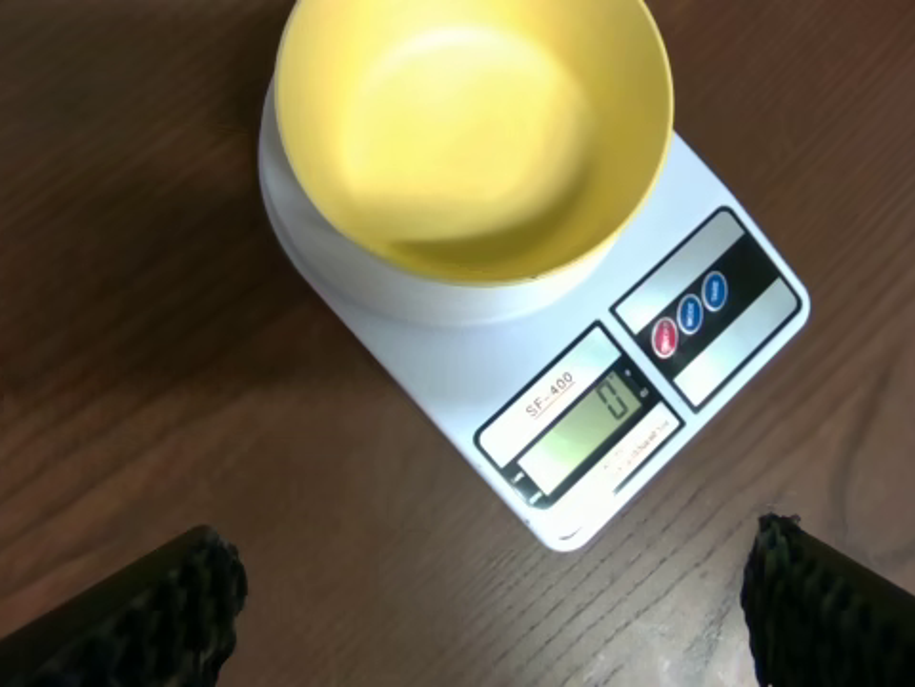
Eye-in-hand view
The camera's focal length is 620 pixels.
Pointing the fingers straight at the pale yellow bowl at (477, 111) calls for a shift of 7 millimeters left and 49 millimeters up.
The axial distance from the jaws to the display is 137 millimeters.
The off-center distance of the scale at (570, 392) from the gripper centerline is 29 millimeters right.
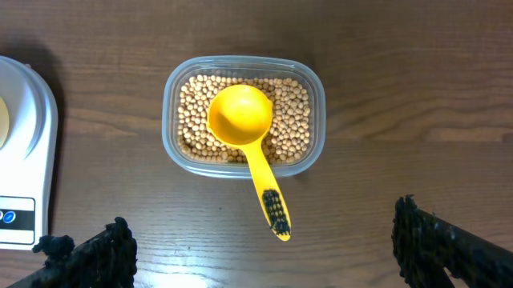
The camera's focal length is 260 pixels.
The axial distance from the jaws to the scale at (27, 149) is 184 millimeters.
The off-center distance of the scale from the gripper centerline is 253 millimeters left.
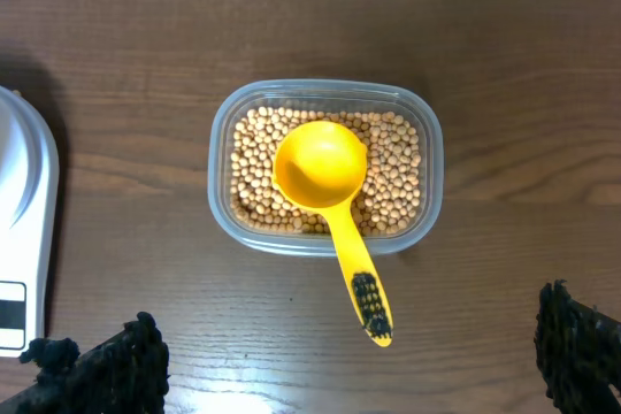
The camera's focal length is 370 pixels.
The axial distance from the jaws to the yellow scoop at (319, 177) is 181 millimeters.
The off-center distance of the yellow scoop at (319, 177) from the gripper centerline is 14 millimeters left.
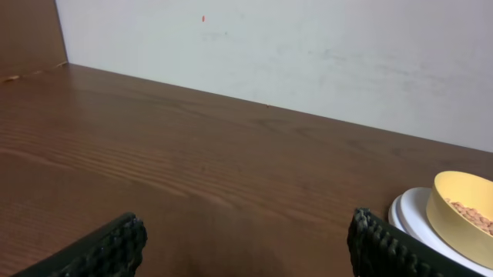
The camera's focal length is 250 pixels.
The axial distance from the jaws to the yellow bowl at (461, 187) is 193 millimeters.
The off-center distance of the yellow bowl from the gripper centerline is 278 millimeters right.
